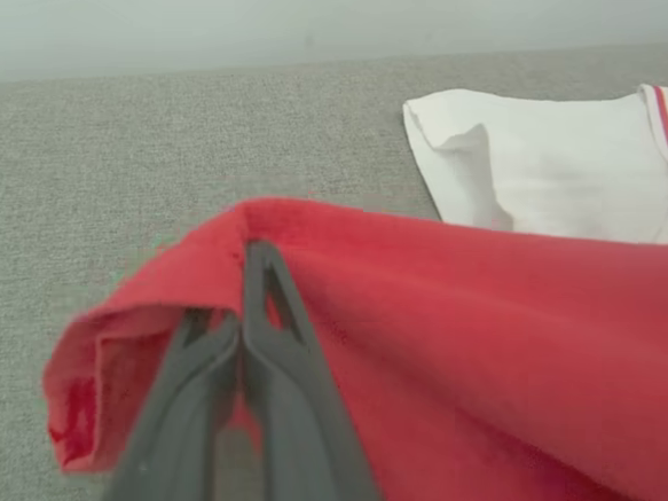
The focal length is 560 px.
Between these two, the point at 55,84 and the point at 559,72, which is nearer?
the point at 55,84

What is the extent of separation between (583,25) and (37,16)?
1.486ft

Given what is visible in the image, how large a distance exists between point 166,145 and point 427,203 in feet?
0.38

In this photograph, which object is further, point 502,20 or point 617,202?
point 502,20

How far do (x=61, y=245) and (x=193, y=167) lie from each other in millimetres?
66

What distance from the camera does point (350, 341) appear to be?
0.415ft

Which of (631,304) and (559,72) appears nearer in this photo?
(631,304)

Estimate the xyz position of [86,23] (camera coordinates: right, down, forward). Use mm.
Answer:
(-188, -175, 394)

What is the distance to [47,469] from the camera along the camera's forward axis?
0.468ft

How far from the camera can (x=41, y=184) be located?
0.702ft

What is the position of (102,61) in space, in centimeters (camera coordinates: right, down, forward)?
(-18.6, -15.4, 42.0)

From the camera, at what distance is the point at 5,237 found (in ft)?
0.63

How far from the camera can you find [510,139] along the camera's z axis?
25.6cm

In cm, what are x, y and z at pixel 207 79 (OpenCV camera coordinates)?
(-6.6, -9.1, 28.6)

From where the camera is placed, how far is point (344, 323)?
124 mm

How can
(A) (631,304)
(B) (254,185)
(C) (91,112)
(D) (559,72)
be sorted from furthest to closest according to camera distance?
1. (D) (559,72)
2. (C) (91,112)
3. (B) (254,185)
4. (A) (631,304)

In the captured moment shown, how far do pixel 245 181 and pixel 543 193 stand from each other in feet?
0.39

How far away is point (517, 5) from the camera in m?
0.48

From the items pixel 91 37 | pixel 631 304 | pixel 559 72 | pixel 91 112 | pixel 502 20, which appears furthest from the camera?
pixel 502 20

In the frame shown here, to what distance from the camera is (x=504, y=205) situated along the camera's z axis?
229 mm

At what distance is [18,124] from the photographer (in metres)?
0.24

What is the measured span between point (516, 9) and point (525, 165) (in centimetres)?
29.2

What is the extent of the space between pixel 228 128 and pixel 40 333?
0.13 metres
